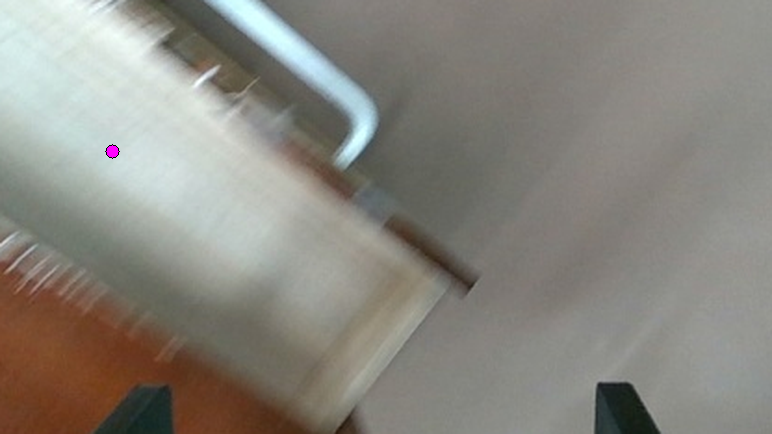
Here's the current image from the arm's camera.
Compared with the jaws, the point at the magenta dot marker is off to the left.
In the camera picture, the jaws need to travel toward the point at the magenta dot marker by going up.
